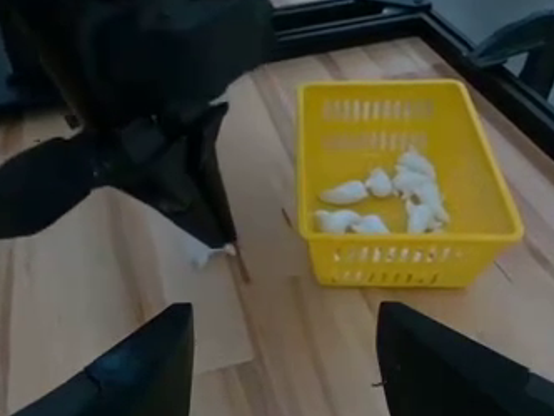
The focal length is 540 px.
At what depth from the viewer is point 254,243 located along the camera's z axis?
1.164ft

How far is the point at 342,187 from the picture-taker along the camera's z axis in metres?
0.370

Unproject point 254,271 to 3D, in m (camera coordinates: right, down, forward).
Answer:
(-0.015, 0.040, 0.338)

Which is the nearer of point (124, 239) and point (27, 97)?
point (124, 239)

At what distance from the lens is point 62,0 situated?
0.209 meters

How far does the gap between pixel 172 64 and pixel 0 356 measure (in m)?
0.196

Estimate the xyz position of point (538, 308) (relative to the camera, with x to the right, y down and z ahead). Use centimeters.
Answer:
(14.7, 5.7, 31.6)

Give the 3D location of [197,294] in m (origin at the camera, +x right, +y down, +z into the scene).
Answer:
(-0.049, 0.053, 0.324)

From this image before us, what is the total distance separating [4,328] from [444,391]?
0.296 meters

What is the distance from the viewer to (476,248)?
287 mm

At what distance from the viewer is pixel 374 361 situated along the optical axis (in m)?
0.291

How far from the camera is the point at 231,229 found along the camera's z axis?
31.2 cm

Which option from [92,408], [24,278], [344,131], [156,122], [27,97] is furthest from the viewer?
[27,97]

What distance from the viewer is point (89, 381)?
6.8 centimetres

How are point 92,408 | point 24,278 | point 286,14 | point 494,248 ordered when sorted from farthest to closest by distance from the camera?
point 286,14 > point 24,278 > point 494,248 > point 92,408

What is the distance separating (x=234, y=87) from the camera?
0.496m

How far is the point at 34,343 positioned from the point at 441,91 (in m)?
0.309

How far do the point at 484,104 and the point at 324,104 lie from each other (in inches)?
6.21

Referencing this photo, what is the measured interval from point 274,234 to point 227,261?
0.038m

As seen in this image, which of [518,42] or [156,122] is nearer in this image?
[156,122]

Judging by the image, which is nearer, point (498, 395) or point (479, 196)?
point (498, 395)

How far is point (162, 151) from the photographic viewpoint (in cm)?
25.7

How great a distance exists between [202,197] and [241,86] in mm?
230
